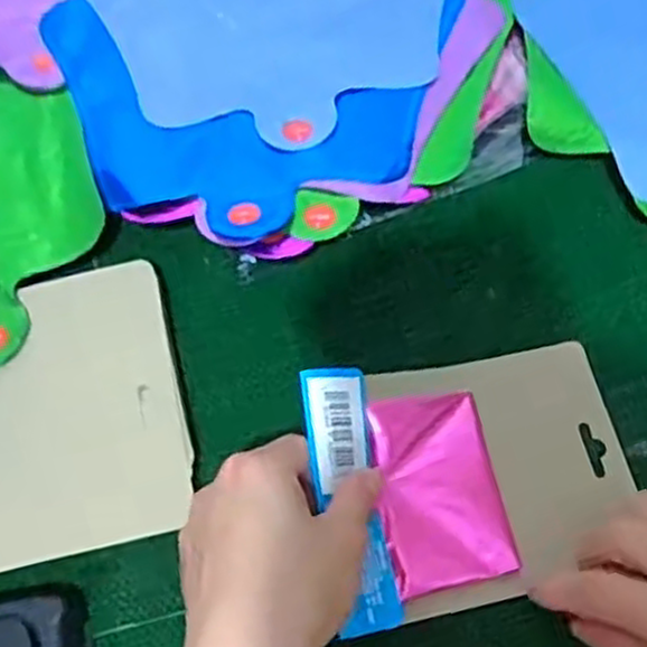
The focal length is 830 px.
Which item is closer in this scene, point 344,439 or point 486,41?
point 344,439

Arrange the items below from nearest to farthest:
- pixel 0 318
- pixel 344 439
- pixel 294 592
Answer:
pixel 294 592 → pixel 344 439 → pixel 0 318

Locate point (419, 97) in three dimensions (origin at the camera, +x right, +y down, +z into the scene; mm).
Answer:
(53, -120, 457)

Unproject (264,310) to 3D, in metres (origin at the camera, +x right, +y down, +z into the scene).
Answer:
(-0.030, -0.006, 0.440)

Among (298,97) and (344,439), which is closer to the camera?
(344,439)

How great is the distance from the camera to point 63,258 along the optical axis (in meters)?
0.430

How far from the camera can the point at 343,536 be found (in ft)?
1.003

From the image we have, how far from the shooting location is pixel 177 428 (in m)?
0.379

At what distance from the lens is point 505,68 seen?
18.79 inches

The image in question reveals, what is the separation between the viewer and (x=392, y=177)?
16.97 inches

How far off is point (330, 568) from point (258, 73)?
29.0 centimetres

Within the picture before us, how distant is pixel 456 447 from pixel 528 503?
0.041 metres

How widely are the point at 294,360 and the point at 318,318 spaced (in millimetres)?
26

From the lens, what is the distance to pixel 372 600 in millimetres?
337

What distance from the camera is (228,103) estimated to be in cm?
46.6

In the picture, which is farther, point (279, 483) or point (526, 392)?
point (526, 392)

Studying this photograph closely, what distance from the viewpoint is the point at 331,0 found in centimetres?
50.5

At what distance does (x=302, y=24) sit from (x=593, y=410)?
0.276 meters

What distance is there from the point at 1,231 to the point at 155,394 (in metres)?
0.129

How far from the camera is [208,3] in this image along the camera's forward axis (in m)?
0.513

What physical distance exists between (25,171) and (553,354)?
291 millimetres

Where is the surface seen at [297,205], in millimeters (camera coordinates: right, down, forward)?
(-12, -57, 420)

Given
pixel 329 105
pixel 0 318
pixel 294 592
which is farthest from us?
pixel 329 105
